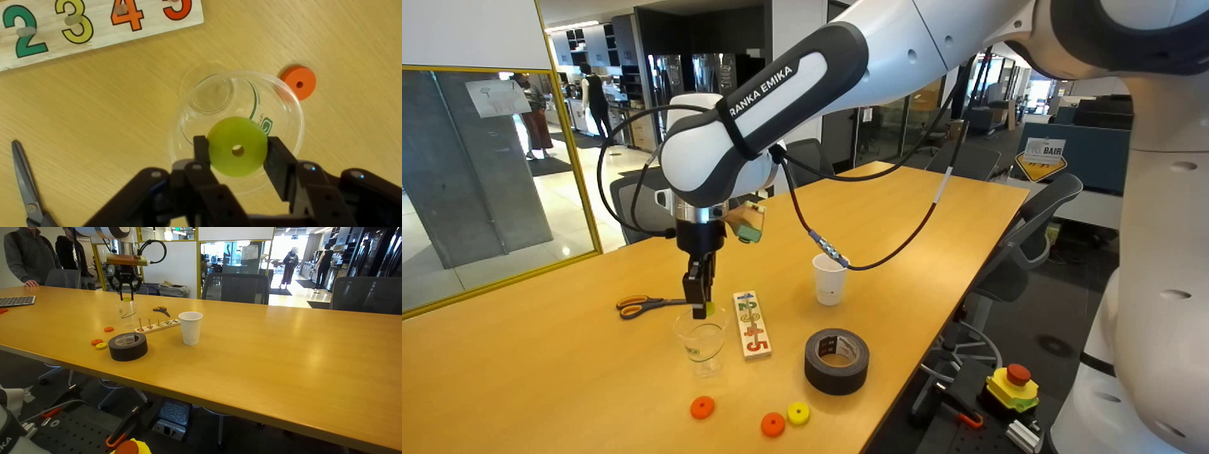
- Out of the orange disc at pixel (306,83) and the yellow-green disc at pixel (223,144), which one is the farther away?
= orange disc
- depth of the spot at pixel (303,99) relative to the spot at pixel (204,177), how much more
Answer in cm. A rough figure will do.
= 19
- Assess if the spot at pixel (14,219) is at a larger distance from the camera than the spot at pixel (81,48). True or false?
= True.
- Let me know the depth of the spot at pixel (247,17). Answer in cm. A rough figure will do.
= 27
